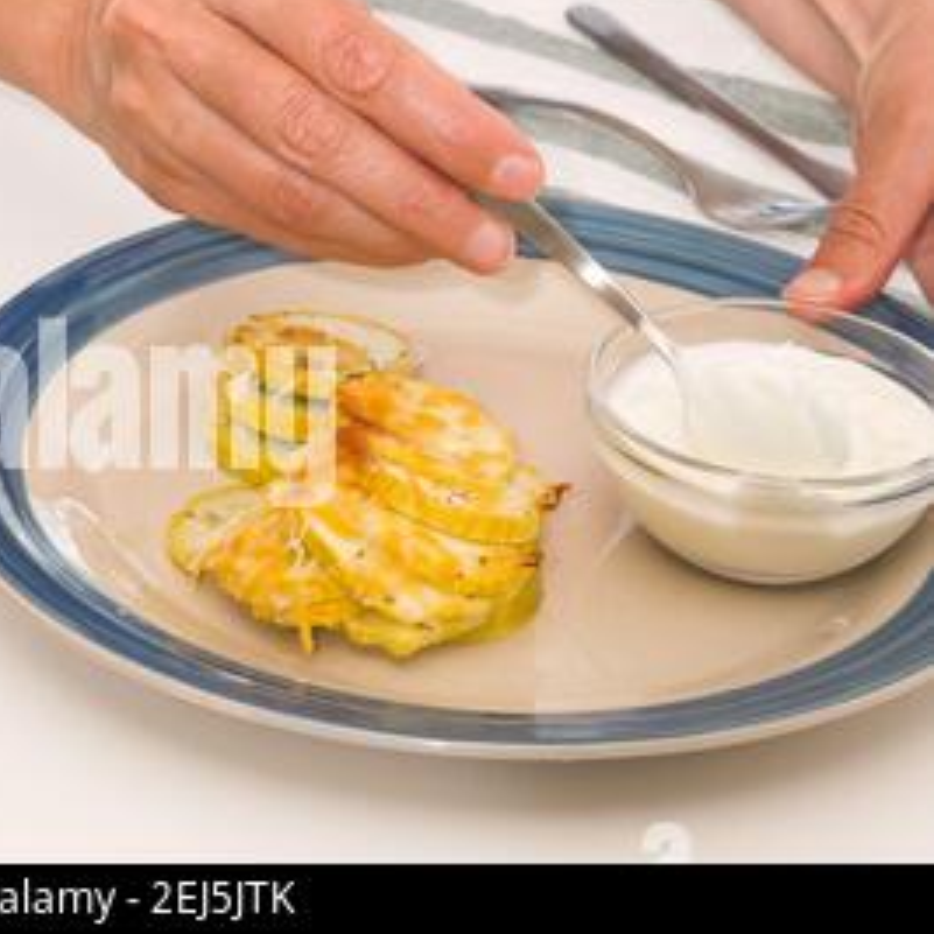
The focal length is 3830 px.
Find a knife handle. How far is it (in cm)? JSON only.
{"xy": [701, 96], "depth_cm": 105.5}
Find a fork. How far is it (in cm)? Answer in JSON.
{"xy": [690, 173], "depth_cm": 101.5}
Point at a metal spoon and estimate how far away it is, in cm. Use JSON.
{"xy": [585, 271], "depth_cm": 86.6}
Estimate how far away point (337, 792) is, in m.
0.782
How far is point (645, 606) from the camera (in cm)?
82.5
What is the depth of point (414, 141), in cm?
83.9
